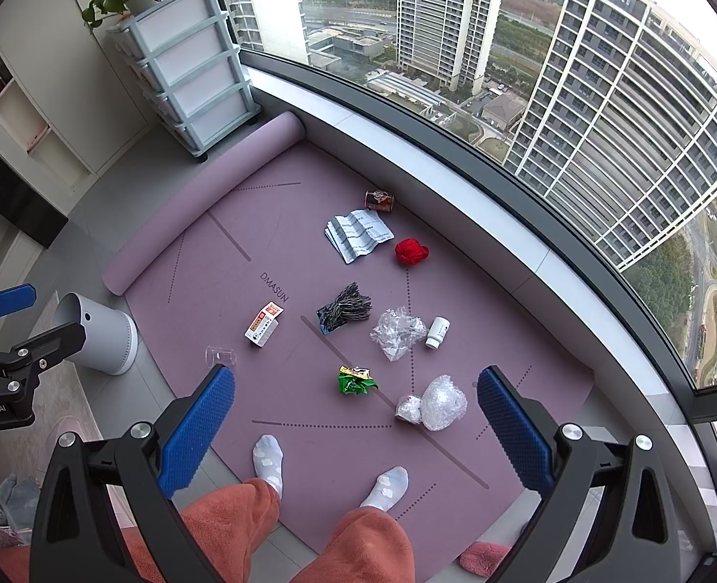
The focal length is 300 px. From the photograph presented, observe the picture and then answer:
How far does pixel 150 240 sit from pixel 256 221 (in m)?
0.41

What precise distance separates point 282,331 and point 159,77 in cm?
102.6

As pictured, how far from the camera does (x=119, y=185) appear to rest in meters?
1.16

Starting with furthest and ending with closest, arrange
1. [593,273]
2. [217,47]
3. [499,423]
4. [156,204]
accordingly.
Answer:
[156,204] > [217,47] > [593,273] > [499,423]

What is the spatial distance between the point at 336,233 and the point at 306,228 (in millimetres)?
111

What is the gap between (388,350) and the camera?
0.81 meters

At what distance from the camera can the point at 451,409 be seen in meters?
0.69

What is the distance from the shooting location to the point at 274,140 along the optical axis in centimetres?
100.1

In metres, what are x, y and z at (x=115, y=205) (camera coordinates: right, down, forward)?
(-1.245, -0.436, 1.110)

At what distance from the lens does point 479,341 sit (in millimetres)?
821

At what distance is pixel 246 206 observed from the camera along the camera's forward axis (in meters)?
1.02

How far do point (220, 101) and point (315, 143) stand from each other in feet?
1.54

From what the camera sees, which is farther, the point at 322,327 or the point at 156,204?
the point at 156,204

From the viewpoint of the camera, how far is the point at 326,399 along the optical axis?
0.79 meters

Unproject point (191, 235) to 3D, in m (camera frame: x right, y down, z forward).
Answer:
(-0.630, -0.208, 0.993)

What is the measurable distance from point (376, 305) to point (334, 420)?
35.3 centimetres

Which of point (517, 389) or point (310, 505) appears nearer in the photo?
point (310, 505)

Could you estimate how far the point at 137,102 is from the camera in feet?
3.59

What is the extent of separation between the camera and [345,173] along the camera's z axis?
1042mm

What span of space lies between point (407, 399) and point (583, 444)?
2.418 ft

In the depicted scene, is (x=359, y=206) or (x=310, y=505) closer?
(x=310, y=505)

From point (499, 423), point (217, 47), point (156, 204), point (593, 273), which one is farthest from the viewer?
point (156, 204)

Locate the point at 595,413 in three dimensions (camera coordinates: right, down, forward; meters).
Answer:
(0.813, 0.424, 0.718)
